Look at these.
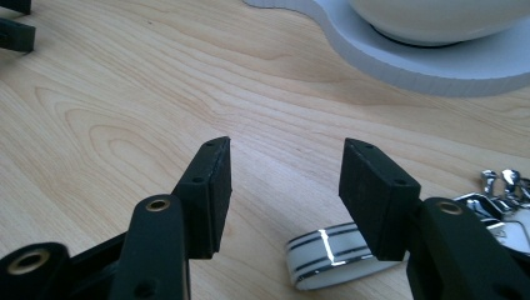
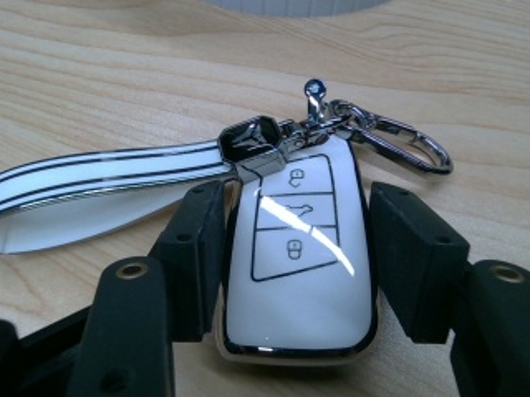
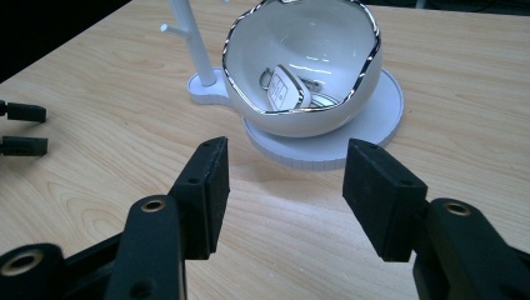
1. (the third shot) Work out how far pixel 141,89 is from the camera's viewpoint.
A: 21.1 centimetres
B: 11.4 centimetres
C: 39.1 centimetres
C
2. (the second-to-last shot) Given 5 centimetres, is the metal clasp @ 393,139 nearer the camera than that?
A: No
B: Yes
A
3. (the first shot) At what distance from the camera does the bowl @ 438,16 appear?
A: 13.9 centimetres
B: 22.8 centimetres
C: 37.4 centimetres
A
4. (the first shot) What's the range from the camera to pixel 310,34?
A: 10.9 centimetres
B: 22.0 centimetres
B
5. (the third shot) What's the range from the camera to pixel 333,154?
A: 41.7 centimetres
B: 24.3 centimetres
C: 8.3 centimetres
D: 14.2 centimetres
B
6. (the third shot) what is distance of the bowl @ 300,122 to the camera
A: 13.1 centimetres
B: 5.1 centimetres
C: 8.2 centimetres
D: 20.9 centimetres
D
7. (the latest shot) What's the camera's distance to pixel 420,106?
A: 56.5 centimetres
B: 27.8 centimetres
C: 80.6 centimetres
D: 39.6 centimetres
B
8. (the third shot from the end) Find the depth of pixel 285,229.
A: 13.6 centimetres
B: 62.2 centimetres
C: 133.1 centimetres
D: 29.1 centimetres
A
